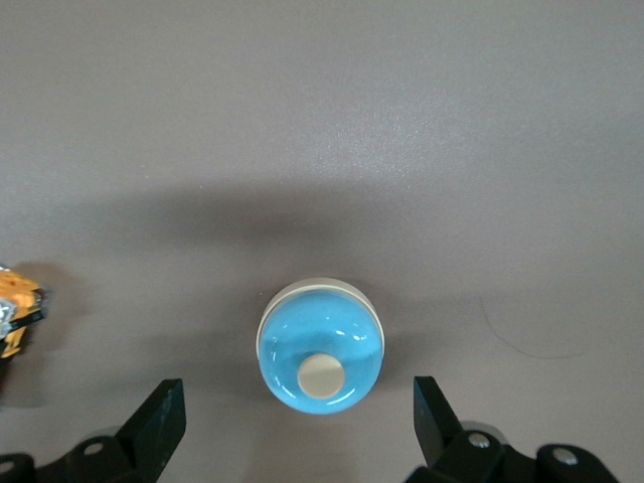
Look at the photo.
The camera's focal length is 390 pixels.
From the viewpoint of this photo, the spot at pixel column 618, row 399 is 21.1 cm away.
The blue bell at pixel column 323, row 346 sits 17.0 cm from the camera.
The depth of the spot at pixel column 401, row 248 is 19.8 cm.
